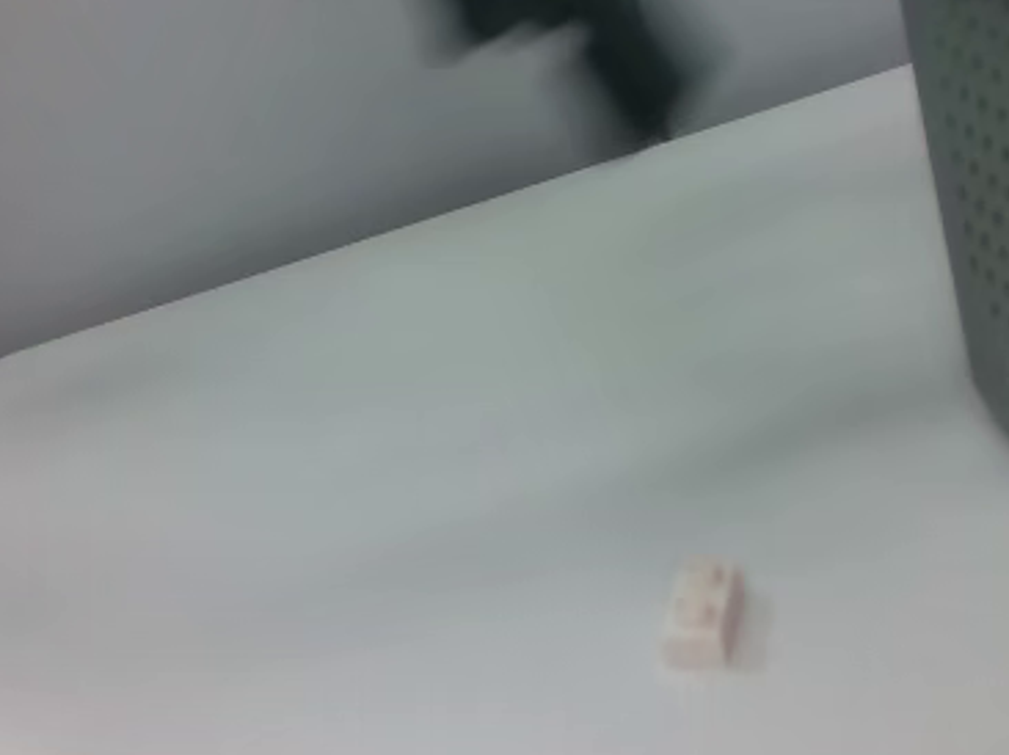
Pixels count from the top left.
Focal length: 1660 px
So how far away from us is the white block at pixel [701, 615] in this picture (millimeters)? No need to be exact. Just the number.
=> 430
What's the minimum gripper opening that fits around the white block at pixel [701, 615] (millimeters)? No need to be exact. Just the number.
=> 19
